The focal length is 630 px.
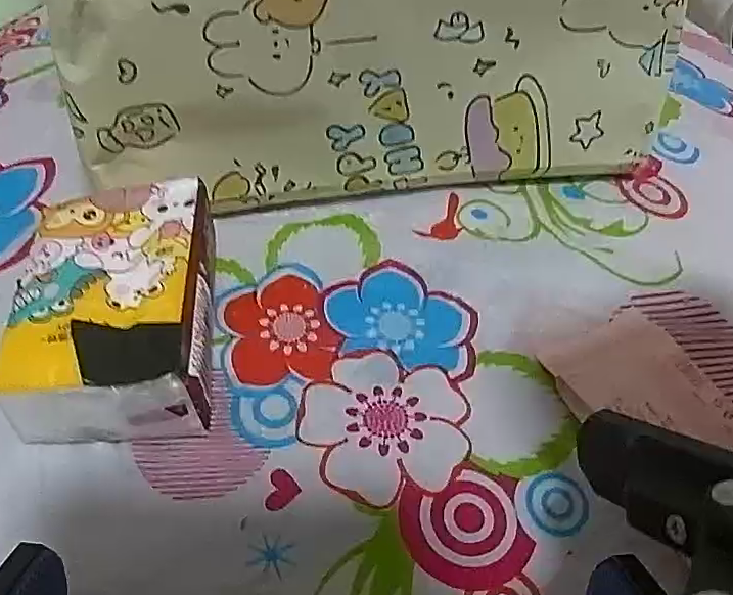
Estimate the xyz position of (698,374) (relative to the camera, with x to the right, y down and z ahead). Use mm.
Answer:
(89, 18, 151)

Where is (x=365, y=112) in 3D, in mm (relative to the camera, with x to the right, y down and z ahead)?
(0, -54, 179)

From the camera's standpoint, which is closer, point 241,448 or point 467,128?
point 241,448

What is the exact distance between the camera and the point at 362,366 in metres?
0.16

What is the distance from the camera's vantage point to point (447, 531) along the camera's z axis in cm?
12.7

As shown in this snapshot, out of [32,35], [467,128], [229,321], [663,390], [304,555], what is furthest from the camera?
[32,35]

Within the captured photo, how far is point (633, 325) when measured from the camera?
168mm

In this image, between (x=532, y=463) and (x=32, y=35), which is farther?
(x=32, y=35)

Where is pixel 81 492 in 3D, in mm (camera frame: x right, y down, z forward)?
(-65, 44, 128)

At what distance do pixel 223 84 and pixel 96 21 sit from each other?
0.126 ft

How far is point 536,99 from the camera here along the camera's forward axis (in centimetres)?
19.1

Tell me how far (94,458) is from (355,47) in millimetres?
125

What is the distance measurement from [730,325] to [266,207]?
155mm

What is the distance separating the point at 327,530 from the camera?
0.13m

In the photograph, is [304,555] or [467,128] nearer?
[304,555]

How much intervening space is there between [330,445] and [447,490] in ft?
0.09

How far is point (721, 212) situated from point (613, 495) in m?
0.16

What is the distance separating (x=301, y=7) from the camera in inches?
5.87

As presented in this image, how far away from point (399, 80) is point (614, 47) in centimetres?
7.5

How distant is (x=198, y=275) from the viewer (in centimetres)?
15.1

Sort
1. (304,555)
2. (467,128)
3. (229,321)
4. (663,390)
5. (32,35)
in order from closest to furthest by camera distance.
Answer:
1. (304,555)
2. (663,390)
3. (229,321)
4. (467,128)
5. (32,35)

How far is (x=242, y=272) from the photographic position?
0.18 metres

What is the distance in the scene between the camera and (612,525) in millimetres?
128
